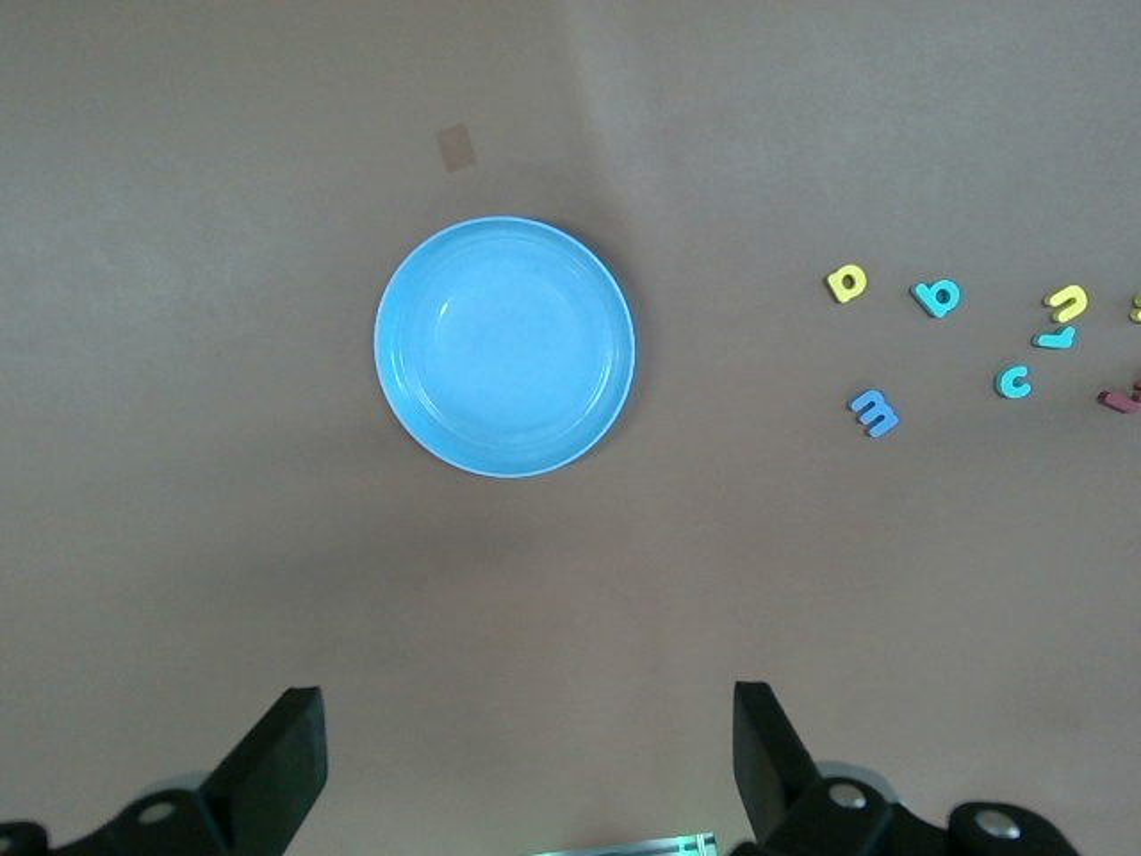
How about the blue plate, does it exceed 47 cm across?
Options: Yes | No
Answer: No
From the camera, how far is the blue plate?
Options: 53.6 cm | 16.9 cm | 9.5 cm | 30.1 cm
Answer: 53.6 cm
